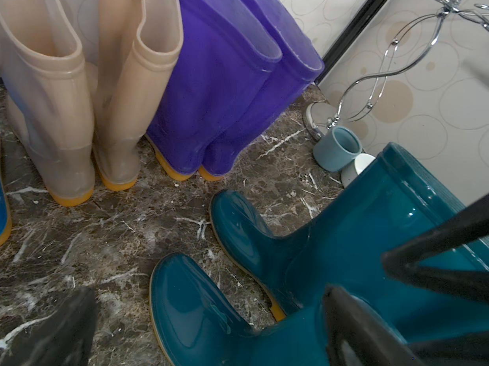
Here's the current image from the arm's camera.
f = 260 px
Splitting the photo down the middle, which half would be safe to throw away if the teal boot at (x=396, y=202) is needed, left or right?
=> left
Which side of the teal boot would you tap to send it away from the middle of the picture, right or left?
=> left
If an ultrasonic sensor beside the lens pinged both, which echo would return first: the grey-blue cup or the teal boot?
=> the teal boot
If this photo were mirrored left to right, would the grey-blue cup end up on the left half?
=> yes
